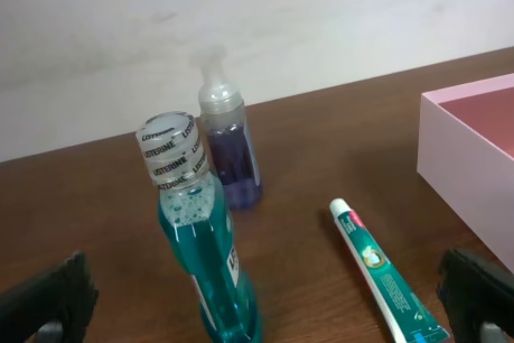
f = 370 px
(1) How far apart sideways are the gripper tips and the toothpaste tube at (416, 327), and in what direction, in m?
Solution: right by 0.096 m
(2) Can you tell me the distance from the gripper's fingers to the bottle at (194, 214), in m?
Solution: 0.098 m
(3) What vertical jog, in the gripper's own frame, puts the fingertips in line with the toothpaste tube at (416, 327), in m?
Solution: down by 0.143 m
(4) Along the gripper's pointing direction, would the toothpaste tube at (416, 327) lie beyond a 0.04 m advance?
Solution: yep
